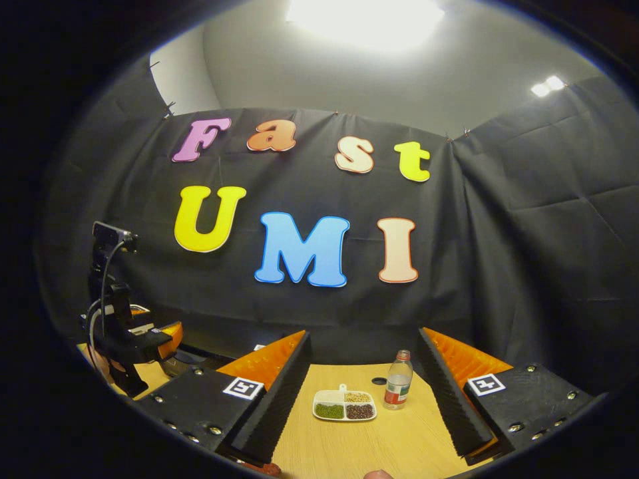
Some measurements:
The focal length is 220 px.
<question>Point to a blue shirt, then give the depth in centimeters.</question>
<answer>I can't spot any blue shirt.</answer>
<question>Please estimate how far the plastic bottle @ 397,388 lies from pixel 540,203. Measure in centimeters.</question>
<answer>Somewhere around 83.4 cm.</answer>
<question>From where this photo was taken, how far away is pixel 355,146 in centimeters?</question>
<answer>Approximately 91.0 cm.</answer>
